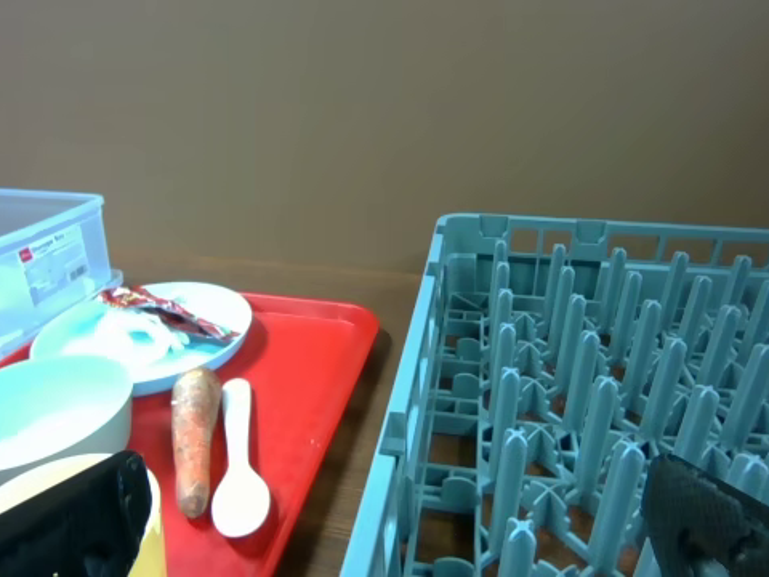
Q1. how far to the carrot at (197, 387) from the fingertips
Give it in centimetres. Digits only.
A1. 31.7

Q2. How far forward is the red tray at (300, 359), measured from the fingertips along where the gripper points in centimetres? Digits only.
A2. 32.4

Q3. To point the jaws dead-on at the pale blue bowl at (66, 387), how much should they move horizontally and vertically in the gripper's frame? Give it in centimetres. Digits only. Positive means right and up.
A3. -24.3, -15.1

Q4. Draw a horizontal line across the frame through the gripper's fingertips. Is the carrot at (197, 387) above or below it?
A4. above

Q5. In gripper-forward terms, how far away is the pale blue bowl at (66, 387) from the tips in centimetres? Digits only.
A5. 23.9

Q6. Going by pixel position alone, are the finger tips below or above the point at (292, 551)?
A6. above

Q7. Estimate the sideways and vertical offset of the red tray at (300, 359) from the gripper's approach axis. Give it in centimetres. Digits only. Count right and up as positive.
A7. -8.8, -18.0

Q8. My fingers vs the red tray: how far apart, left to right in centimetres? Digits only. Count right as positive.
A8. -8.8

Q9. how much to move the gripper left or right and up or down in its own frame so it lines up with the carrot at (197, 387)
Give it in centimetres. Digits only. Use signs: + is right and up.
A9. -14.5, -15.0

